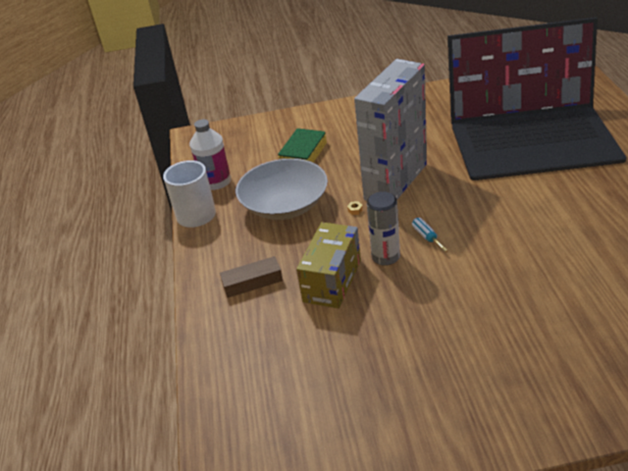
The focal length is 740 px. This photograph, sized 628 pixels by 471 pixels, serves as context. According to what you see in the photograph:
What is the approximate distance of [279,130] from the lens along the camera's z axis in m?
1.744

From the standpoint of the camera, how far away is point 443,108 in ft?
5.690

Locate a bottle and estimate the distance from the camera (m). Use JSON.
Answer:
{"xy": [210, 154], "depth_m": 1.530}

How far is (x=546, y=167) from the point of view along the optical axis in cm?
148.9

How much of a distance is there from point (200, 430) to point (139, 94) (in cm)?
153.5

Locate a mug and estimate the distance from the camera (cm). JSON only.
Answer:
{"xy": [189, 195], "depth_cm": 144.4}

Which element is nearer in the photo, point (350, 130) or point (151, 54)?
point (350, 130)

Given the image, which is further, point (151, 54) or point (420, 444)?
point (151, 54)

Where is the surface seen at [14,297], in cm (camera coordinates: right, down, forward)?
(-108.3, 22.5, 268.3)

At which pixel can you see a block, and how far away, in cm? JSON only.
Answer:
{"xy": [251, 277], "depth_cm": 131.3}

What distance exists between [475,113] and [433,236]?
0.424 meters

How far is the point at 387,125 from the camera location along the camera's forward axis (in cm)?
135.1

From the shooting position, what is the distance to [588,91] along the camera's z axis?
1.628 m

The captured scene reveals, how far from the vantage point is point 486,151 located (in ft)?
5.107

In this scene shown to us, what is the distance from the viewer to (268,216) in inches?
56.20

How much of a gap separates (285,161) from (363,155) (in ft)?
0.663

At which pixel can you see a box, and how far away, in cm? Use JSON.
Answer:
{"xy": [329, 265], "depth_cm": 123.5}

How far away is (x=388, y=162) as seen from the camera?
1398 mm

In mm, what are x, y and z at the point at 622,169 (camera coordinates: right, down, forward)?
(624, -134, 1474)

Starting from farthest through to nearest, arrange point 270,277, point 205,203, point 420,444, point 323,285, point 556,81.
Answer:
point 556,81 > point 205,203 > point 270,277 > point 323,285 > point 420,444

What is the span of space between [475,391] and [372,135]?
0.521m
